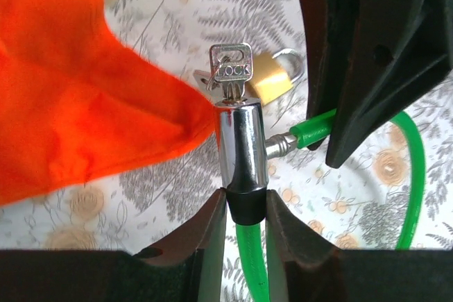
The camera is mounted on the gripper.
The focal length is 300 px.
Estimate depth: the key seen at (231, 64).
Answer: 12.6 cm
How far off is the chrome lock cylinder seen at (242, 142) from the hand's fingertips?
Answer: 3.4 cm
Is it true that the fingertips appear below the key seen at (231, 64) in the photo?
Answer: yes
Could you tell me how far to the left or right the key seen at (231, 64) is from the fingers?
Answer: 0.6 cm to the left
